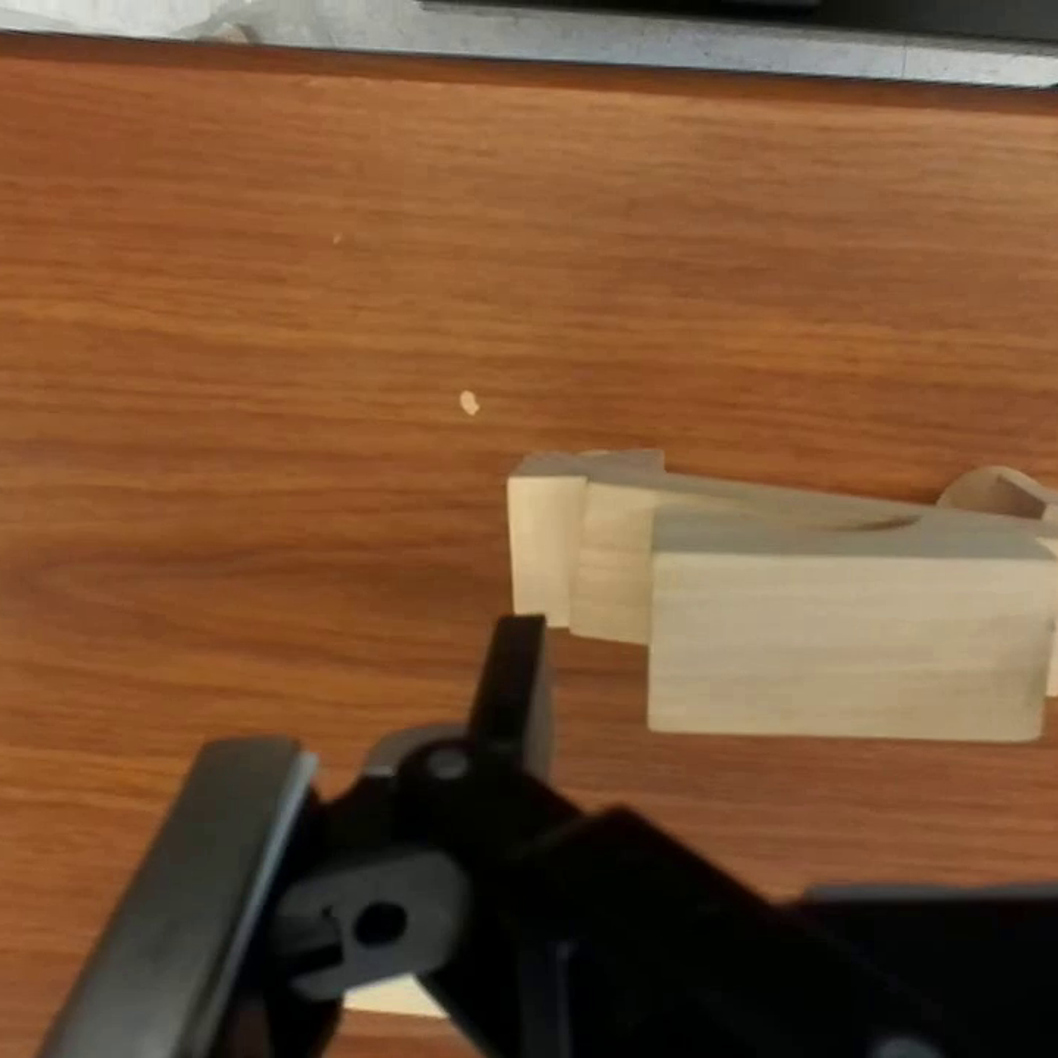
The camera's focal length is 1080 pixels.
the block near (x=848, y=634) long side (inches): 3
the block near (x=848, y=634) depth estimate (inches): 8
